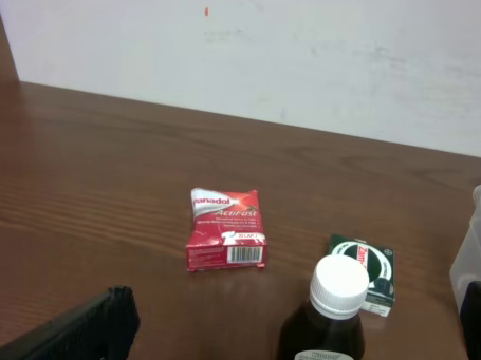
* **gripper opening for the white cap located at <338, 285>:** 2.8 cm.
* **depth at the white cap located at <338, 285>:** 17.5 cm.
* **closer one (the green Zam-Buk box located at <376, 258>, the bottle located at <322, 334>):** The bottle.
